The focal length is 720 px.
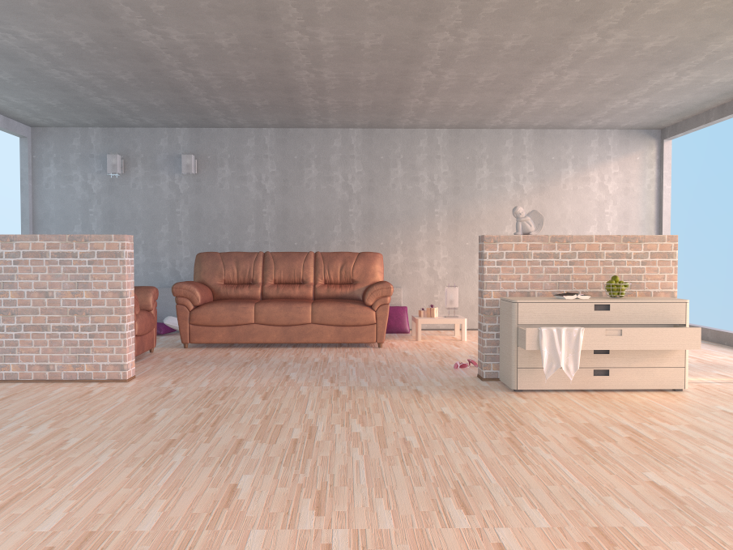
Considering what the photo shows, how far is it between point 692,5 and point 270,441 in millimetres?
3685

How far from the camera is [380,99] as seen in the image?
7168 mm

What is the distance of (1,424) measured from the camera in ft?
12.5

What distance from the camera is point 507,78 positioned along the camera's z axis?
6344 millimetres

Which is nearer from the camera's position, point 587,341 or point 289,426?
point 289,426

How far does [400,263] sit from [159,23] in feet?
15.2

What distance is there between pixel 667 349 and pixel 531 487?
7.26ft

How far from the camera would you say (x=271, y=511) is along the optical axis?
251cm

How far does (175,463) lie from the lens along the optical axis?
3.09 metres

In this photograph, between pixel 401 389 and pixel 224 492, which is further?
pixel 401 389

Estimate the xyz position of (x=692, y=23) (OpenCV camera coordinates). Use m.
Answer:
(2.19, -1.69, 4.87)

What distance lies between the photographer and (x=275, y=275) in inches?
305

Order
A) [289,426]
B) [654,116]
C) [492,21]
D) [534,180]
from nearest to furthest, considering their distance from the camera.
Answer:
[289,426], [492,21], [654,116], [534,180]

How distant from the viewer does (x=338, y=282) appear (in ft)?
25.6

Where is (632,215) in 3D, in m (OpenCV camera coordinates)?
(3.29, -0.74, 8.90)

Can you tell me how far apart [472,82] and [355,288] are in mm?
2481

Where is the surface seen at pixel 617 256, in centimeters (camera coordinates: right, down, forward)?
(182, -13, 521)

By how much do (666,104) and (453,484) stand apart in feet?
19.7

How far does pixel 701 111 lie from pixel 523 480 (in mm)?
6312

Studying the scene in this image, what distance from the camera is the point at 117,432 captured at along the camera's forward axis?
363 centimetres

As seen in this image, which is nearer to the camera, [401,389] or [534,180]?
[401,389]

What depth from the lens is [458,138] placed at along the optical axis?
8812 millimetres

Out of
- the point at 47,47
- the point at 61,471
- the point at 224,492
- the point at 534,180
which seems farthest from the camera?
the point at 534,180
